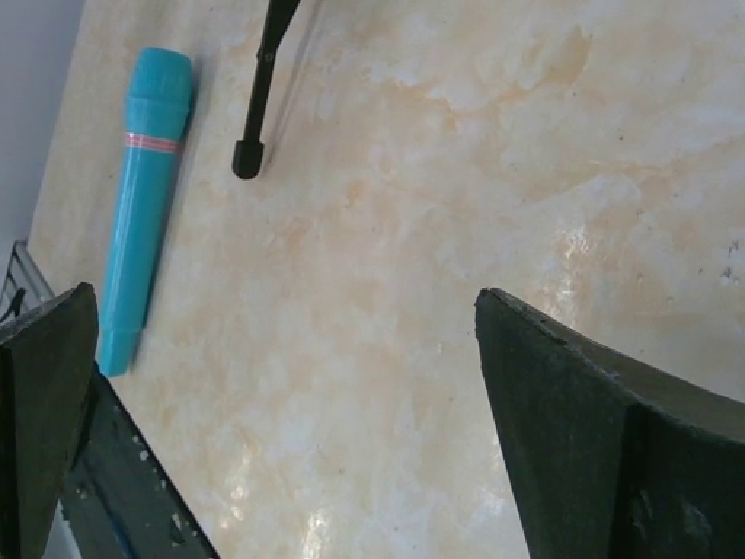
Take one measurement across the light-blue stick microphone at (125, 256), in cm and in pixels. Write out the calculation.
Physical span ≈ 23.3 cm
Opposite edges: (101, 370), (169, 51)
Span in the image = √((169 − 101)² + (370 − 51)²) = 326 px
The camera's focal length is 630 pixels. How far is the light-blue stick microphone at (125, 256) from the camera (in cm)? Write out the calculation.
Depth = focal length × physical span / span in the image = 630 × 23.3 / 326 = 45.0 cm
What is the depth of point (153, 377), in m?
0.44
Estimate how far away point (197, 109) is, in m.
0.45
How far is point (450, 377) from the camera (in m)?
0.23
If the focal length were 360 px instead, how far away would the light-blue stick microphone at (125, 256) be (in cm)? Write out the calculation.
Depth = focal length × physical span / span in the image = 360 × 23.3 / 326 = 25.7 cm
